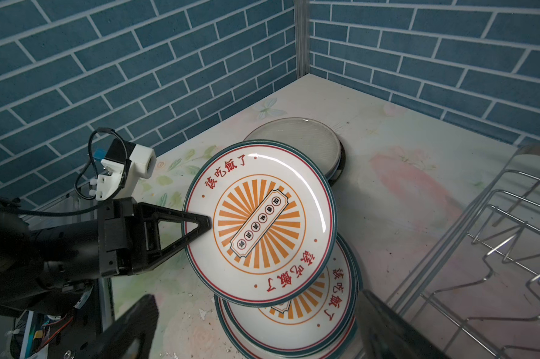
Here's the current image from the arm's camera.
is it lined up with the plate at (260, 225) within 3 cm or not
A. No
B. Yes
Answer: A.
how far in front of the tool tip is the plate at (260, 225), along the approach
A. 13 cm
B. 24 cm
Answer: A.
